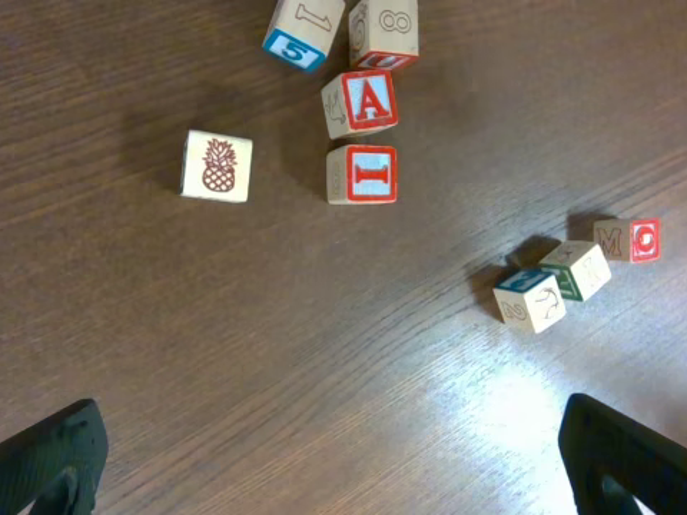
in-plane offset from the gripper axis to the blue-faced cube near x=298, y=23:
19 millimetres left, then 76 millimetres up
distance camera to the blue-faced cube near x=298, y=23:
233 millimetres
